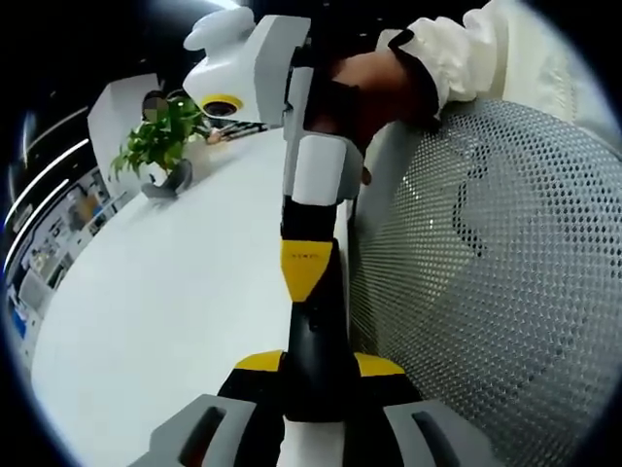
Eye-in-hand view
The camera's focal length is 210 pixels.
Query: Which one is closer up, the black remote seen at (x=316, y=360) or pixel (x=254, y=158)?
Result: the black remote seen at (x=316, y=360)
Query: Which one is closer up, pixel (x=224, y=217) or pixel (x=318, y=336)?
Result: pixel (x=318, y=336)
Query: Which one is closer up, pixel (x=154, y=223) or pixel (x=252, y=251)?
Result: pixel (x=252, y=251)
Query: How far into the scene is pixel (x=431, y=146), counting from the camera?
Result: about 13.2cm
